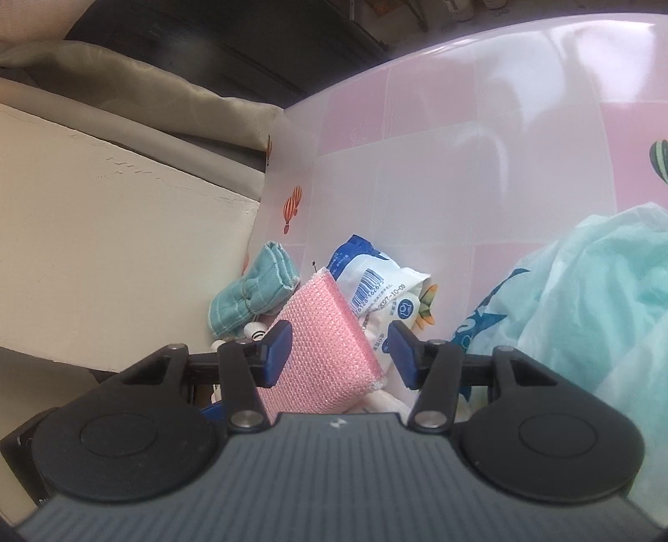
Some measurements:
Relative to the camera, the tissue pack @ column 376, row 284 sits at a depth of 8.3 inches.
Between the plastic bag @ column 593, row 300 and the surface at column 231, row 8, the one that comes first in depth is the plastic bag @ column 593, row 300.
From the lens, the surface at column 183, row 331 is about 15.4 inches away.
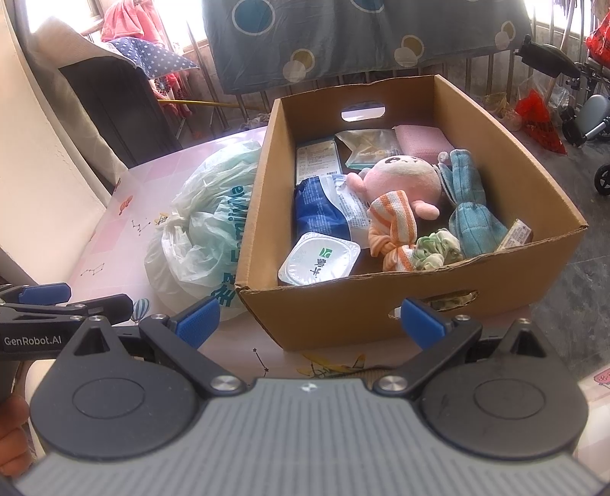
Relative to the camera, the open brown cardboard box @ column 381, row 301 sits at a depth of 8.3 inches.
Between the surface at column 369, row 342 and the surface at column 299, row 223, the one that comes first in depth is the surface at column 369, row 342.
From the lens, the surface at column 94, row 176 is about 23.2 inches away.
